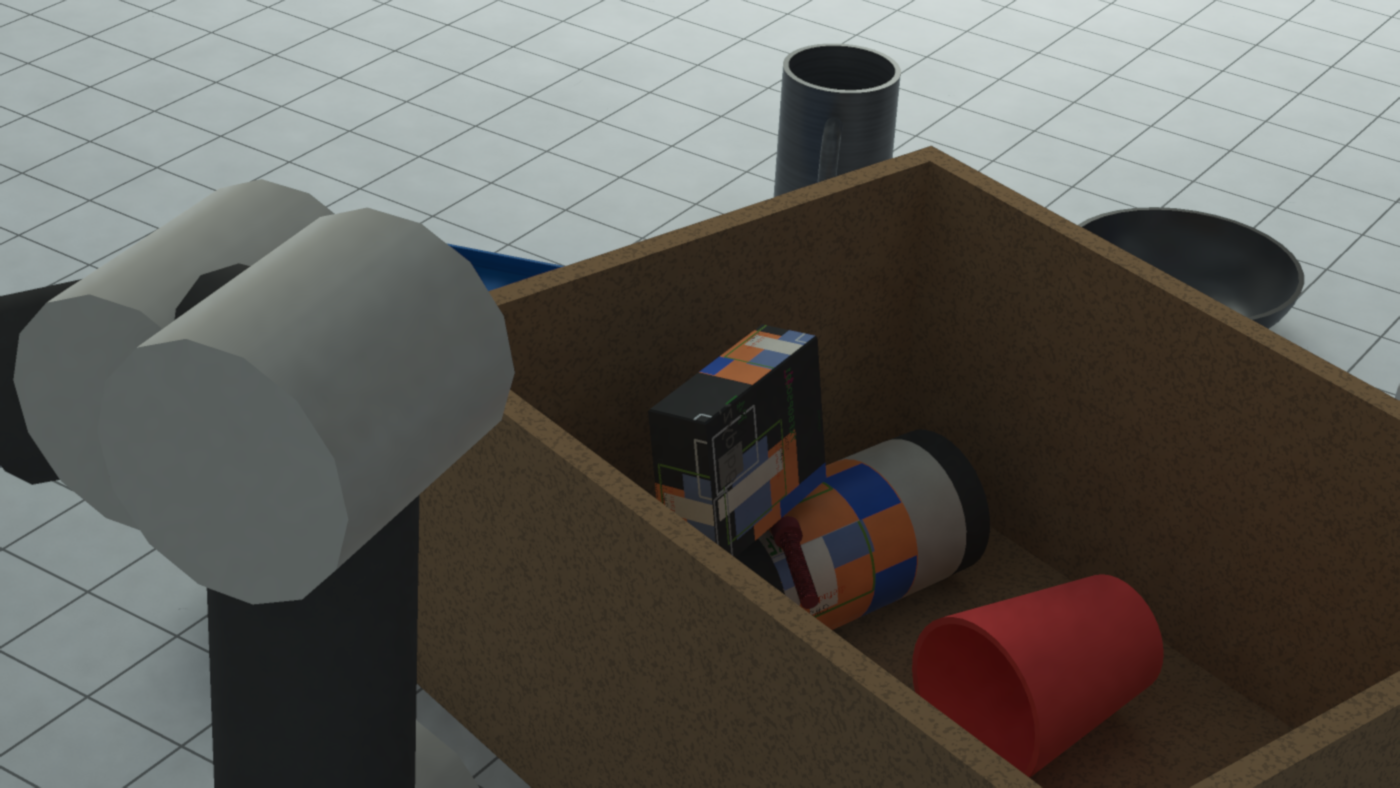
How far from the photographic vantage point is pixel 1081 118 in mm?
1663

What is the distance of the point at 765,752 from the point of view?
935mm

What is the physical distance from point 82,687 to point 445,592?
0.167 meters

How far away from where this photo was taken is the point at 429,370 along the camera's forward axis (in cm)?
73.5

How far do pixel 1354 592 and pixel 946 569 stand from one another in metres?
0.188

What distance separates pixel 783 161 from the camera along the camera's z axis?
1470 millimetres

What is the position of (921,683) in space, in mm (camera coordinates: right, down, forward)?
(93, 122, 1109)

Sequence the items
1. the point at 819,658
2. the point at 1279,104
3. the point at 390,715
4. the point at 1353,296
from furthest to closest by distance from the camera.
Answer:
1. the point at 1279,104
2. the point at 1353,296
3. the point at 819,658
4. the point at 390,715

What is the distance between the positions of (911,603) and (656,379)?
0.159 m

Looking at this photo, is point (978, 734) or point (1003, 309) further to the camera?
point (1003, 309)

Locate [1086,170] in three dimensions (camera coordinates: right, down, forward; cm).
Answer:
(23.5, -13.6, 160.0)

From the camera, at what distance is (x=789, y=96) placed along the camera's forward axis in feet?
4.752

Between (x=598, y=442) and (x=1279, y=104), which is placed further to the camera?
(x=1279, y=104)

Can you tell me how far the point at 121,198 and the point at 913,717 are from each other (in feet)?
2.593

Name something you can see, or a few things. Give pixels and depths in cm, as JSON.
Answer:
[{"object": "bolt", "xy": [795, 559], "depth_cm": 110.3}]

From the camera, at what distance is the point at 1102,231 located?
147.3cm

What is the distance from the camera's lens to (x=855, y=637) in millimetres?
1178

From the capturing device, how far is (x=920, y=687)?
110.9 cm
